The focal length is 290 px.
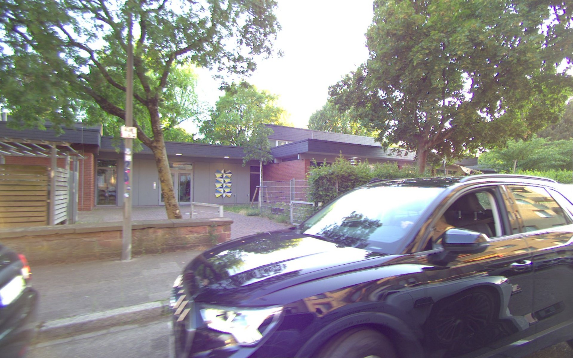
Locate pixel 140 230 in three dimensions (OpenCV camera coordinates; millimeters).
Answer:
(-2995, 948, 5935)

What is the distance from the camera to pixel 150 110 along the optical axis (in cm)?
742

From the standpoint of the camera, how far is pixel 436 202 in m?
2.17

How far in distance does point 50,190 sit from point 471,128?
1495 centimetres

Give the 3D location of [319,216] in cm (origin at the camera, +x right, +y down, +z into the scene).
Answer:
(34, 37, 321)

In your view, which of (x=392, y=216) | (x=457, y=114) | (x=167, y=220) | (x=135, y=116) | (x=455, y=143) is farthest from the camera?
(x=455, y=143)

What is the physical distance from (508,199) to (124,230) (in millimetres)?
5852

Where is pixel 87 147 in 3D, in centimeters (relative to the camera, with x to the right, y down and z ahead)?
(-990, -161, 1444)

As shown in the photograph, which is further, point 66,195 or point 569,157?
point 569,157

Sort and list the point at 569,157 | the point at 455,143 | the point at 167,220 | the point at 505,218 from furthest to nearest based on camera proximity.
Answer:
the point at 569,157 > the point at 455,143 > the point at 167,220 > the point at 505,218

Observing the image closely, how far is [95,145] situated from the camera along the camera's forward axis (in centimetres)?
1465

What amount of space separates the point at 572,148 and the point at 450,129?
2209 cm

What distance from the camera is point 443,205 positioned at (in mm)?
2152

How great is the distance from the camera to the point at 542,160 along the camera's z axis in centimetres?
2438

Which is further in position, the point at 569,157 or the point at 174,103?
the point at 569,157

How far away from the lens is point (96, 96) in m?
7.24

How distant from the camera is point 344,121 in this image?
61.0 meters

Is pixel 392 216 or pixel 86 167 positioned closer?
pixel 392 216

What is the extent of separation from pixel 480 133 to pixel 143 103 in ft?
42.2

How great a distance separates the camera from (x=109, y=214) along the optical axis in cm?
1266

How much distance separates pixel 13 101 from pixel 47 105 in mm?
434

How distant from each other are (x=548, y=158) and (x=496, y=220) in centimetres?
2904

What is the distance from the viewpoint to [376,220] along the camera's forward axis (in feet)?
11.6
